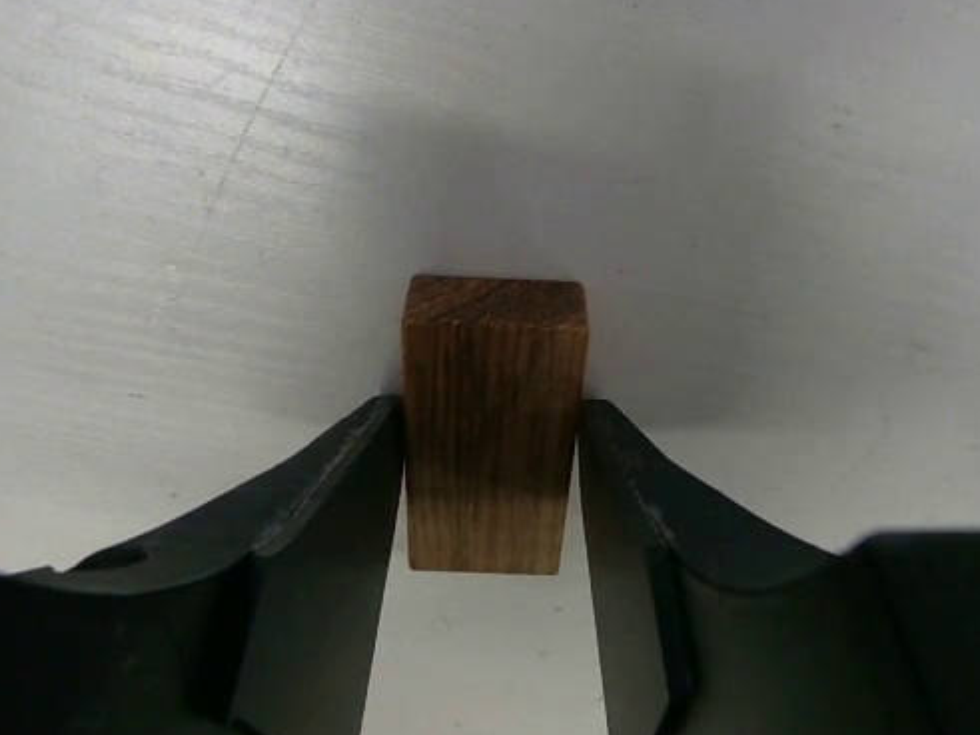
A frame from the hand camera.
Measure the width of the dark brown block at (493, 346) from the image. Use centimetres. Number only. 3
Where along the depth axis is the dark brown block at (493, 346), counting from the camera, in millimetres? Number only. 124
